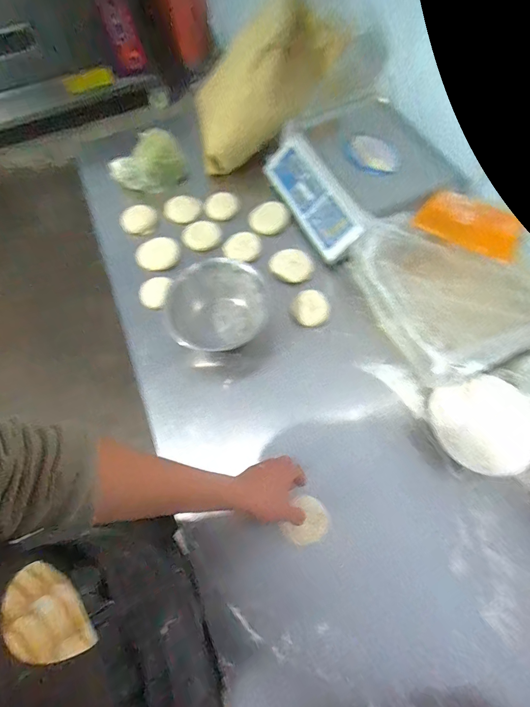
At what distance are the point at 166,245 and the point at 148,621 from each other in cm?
72.8

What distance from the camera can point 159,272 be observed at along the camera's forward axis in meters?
0.824

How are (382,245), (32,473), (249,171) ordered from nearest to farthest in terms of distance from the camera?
(32,473) → (382,245) → (249,171)

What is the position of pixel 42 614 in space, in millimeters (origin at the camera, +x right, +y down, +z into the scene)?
(-167, 196, 262)

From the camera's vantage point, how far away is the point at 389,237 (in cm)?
68.6

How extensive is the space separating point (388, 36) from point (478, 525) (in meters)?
1.102

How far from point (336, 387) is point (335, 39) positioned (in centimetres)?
84.3

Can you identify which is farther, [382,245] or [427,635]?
[382,245]

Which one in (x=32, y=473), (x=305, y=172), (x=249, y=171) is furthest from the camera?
(x=249, y=171)

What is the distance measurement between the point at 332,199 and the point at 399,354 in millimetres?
375

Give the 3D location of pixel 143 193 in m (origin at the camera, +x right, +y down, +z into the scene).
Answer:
(-0.332, -0.435, 0.950)

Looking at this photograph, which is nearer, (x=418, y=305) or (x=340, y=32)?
(x=418, y=305)

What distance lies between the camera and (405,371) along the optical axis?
699 mm

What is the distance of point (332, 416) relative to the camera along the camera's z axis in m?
0.679

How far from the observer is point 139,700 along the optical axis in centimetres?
32.7

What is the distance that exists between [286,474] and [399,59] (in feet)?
3.366

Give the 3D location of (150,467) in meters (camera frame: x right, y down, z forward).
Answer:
(-0.136, 0.135, 0.413)

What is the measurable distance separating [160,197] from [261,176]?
328mm

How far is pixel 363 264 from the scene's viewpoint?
0.716m

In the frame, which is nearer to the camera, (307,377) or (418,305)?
(418,305)

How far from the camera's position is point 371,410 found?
2.214 feet

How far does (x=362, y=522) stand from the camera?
25.34 inches

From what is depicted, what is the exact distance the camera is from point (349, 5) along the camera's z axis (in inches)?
32.05
